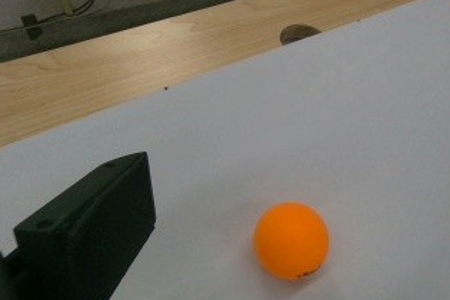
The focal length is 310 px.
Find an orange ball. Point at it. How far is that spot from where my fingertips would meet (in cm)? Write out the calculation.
Where the fingertips would meet: pixel (300, 164), depth ≈ 11.2 cm
Orange ball: pixel (292, 240), depth ≈ 15.2 cm
Forward = object depth − fingertip depth = 15.2 − 11.2 = 4.0 cm
Right of the fingertips ≈ 0.0 cm
Down from the fingertips ≈ 3.8 cm
Total distance = √(forward² + right² + down²) = √(4.0² + 0.0² + 3.8²) = 5.5 cm
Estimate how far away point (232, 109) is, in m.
0.231
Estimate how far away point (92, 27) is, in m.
1.220
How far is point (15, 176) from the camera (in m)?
0.187
